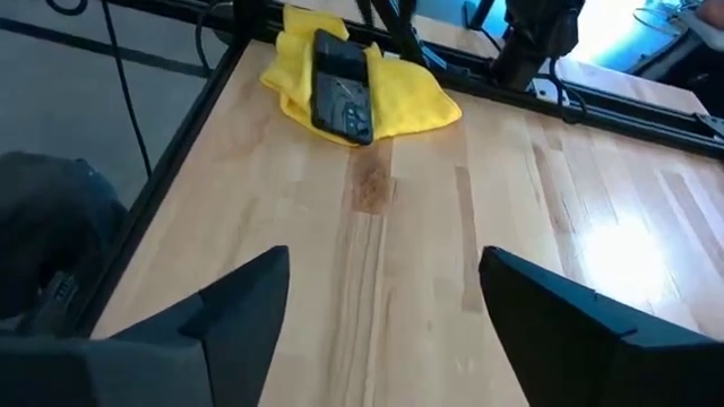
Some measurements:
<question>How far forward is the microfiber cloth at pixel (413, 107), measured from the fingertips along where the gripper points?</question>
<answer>about 348 millimetres</answer>
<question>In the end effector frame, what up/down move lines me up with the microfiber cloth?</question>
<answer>8 millimetres up</answer>
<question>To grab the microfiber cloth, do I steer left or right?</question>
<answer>right</answer>
